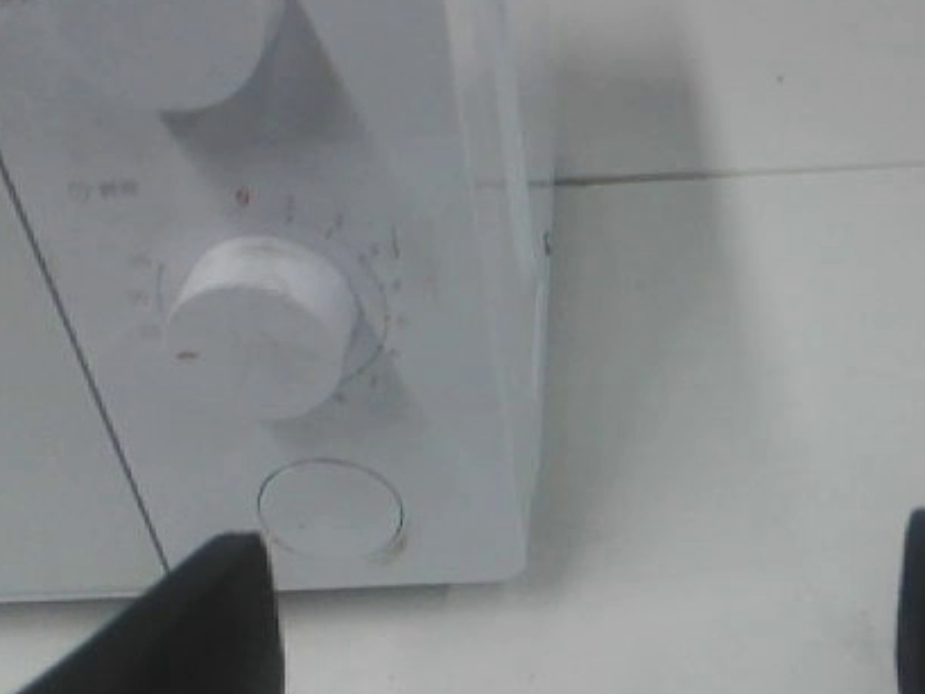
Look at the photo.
A vertical line starts at the photo's centre and slides sideways. To reach a side edge without ever crossing the microwave @ (197, 127), which way should it slide, left or right?

Right.

Sliding the round knob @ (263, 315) straight sideways out of the frame, which way is the shorter trip, right or left?

Left.

Would the round knob get closer to the centre if the camera's view shifted left?

Yes.

For the microwave @ (197, 127) to come late in a sideways sweep across the picture, which side should the sweep start on, left or right?

Right.

